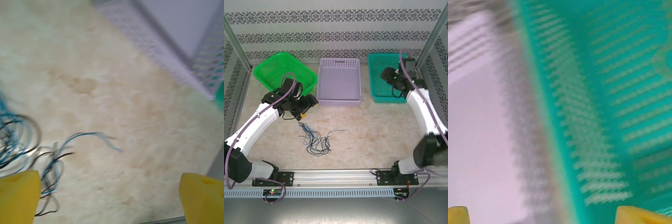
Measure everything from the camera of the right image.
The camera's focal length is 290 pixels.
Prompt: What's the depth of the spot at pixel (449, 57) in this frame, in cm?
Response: 44 centimeters

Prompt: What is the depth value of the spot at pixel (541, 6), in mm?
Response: 365 millimeters

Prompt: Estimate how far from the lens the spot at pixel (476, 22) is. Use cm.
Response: 39 centimeters

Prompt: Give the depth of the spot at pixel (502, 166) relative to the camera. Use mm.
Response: 399 millimeters

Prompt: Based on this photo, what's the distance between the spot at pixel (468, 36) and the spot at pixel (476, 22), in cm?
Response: 3 centimeters

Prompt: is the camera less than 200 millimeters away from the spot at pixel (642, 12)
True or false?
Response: False

